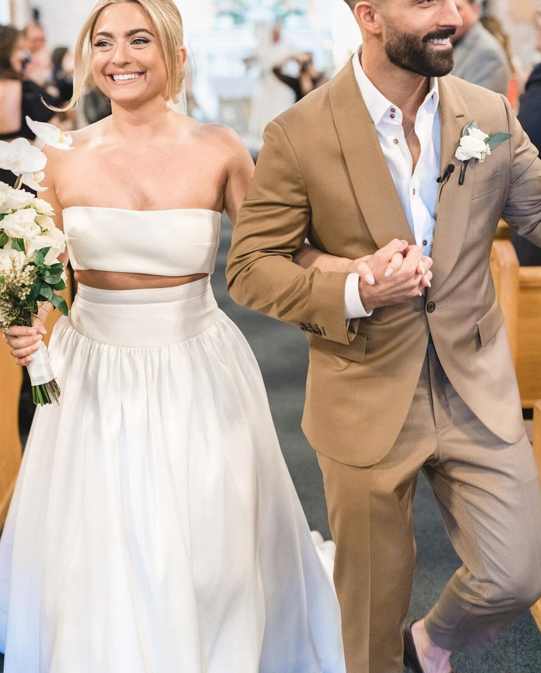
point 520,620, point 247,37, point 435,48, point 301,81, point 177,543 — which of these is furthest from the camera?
point 247,37

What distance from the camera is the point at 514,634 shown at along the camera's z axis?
10.9 ft

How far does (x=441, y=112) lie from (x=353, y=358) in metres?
0.61

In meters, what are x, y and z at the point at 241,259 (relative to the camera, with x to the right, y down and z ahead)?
(-0.07, -0.18, 2.33)

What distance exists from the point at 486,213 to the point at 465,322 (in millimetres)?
260

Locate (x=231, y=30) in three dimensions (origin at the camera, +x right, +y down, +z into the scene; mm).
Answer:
(-833, -6590, 21439)

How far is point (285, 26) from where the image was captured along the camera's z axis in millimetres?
21430

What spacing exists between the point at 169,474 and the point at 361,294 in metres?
0.83

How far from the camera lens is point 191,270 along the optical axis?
280cm

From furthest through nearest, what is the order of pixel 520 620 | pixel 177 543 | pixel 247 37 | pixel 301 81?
1. pixel 247 37
2. pixel 301 81
3. pixel 520 620
4. pixel 177 543

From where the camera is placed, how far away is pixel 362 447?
2330 mm

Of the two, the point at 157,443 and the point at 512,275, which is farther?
the point at 512,275

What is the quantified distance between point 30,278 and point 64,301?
10 cm

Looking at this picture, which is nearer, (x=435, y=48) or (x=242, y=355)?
(x=435, y=48)

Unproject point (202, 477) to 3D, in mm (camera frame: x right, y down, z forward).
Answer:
(-183, 377, 2699)

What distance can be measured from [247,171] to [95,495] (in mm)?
992

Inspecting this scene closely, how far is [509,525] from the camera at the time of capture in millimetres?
2355

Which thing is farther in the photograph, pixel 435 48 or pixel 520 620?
pixel 520 620

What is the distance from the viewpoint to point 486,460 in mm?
2349

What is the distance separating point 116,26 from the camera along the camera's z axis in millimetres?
2675

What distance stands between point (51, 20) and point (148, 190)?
63.3 feet

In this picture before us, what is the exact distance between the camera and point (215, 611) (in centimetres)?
269

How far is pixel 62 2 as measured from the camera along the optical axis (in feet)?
67.8
